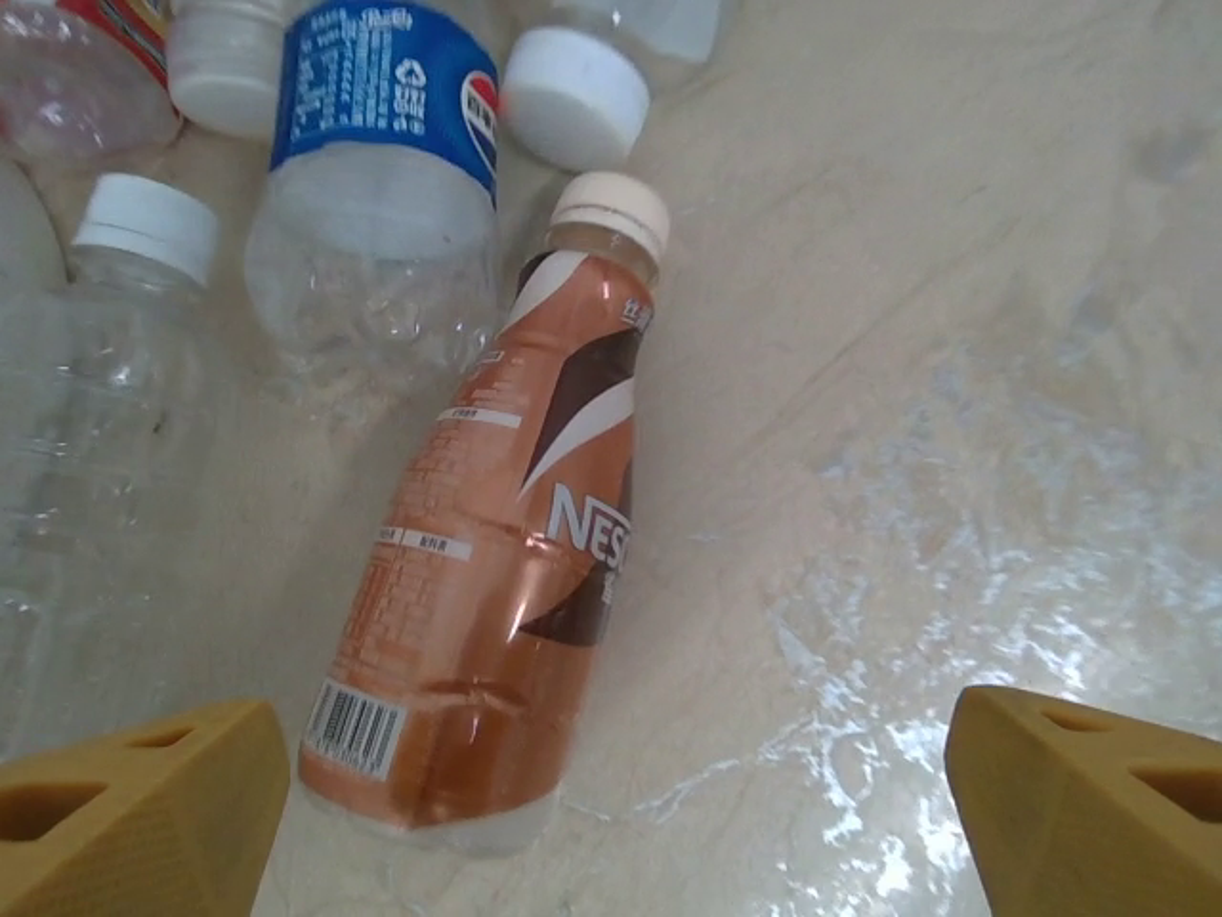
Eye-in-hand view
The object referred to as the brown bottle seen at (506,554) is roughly 16.0 cm long.
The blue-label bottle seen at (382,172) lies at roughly 17.1 cm from the camera.
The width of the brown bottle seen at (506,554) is 5.3 cm.
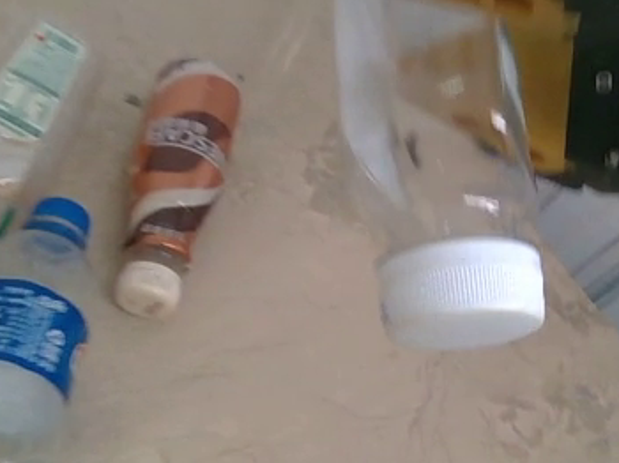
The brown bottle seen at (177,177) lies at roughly 38.0 cm from the camera.
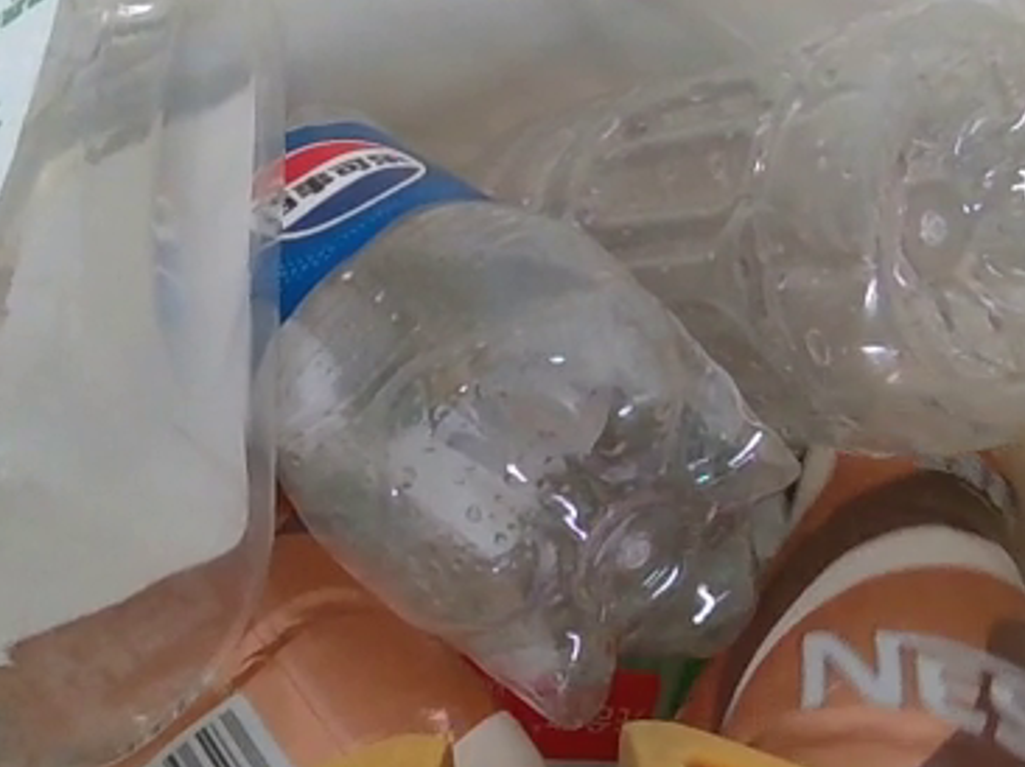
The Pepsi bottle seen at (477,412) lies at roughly 11.6 cm from the camera.
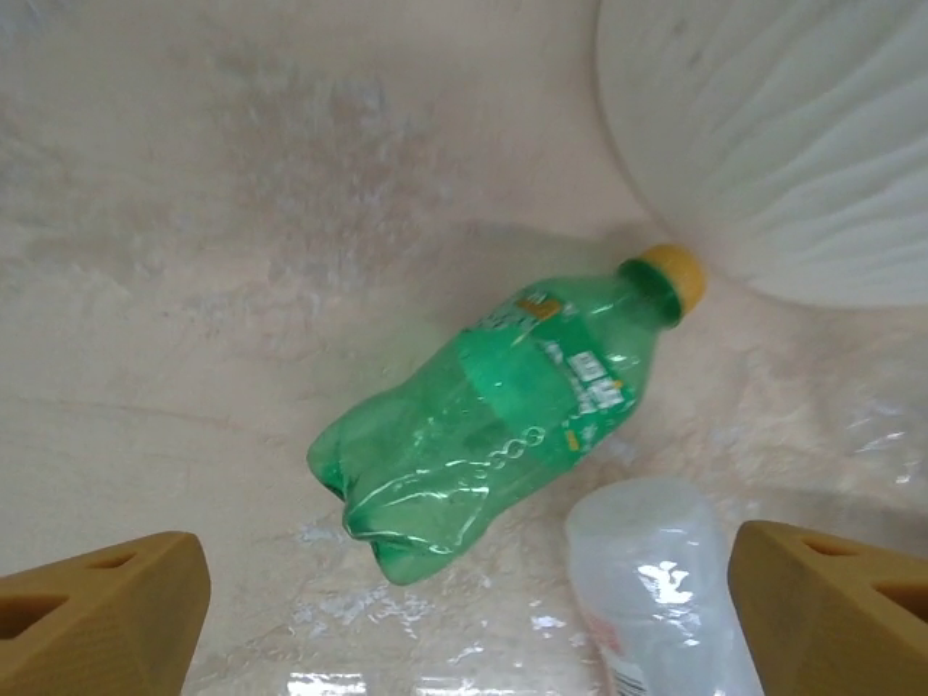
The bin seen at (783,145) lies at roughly 15.4 cm from the camera.
